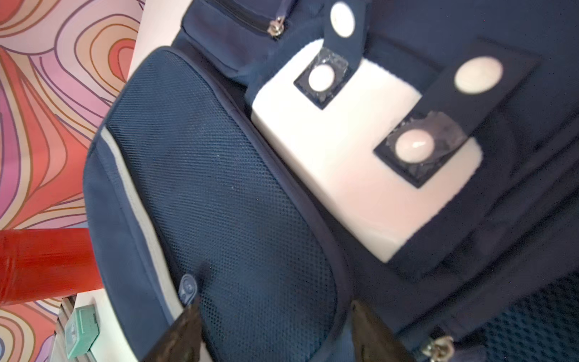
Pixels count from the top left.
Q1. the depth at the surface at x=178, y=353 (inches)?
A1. 2.6 inches

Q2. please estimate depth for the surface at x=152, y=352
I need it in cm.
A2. 6.3 centimetres

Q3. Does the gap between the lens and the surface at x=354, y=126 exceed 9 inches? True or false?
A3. false

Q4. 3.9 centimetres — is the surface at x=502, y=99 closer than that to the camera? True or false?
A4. false

